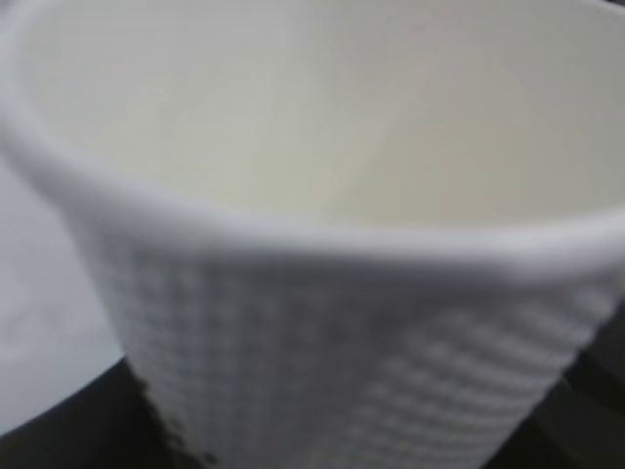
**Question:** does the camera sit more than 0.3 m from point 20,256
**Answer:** yes

